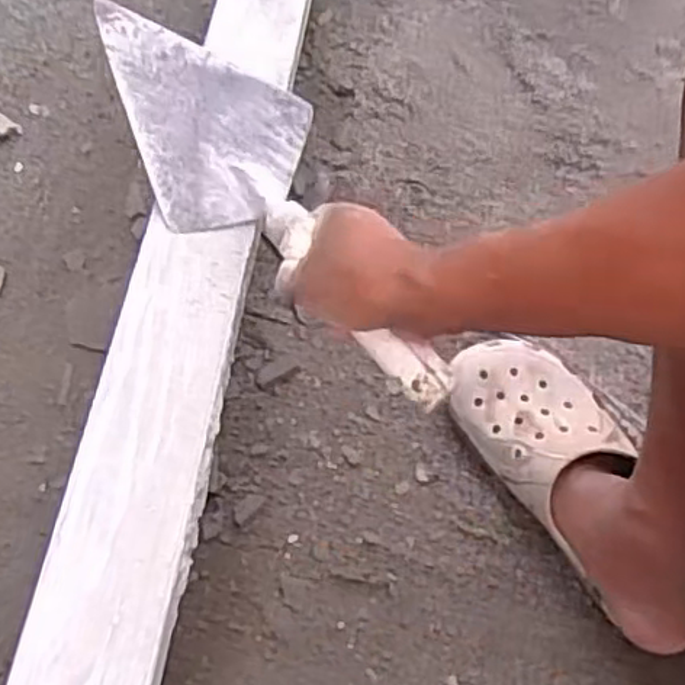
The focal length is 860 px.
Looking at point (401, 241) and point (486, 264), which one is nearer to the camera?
point (486, 264)

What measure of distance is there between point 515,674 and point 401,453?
0.201 meters

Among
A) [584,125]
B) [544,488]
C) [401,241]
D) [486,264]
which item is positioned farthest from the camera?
[584,125]

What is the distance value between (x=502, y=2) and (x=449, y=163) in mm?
258

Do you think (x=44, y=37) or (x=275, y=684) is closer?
(x=275, y=684)

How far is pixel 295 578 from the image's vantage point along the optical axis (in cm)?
70.4

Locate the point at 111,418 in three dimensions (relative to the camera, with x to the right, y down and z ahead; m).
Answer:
(-0.146, 0.048, 0.536)

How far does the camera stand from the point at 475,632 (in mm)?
701

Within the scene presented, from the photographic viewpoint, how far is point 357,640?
2.258ft

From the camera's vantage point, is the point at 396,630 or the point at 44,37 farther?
the point at 44,37

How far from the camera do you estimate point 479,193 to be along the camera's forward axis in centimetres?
90.5

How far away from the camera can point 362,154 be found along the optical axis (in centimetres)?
93.0

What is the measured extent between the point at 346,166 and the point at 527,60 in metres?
0.257

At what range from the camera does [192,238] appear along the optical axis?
61.5 centimetres

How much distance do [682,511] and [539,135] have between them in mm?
464

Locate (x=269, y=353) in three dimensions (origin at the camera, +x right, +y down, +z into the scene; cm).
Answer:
(-6.9, 1.0, 81.0)

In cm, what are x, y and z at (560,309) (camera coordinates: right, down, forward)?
(10.7, -1.6, 43.0)

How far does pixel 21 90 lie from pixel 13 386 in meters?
0.371

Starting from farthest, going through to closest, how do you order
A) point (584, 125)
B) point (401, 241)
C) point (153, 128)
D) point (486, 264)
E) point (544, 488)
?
point (584, 125)
point (544, 488)
point (153, 128)
point (401, 241)
point (486, 264)

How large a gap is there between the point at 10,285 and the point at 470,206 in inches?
18.41

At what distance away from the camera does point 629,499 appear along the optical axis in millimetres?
640

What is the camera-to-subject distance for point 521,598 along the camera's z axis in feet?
2.337

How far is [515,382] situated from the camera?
0.759m
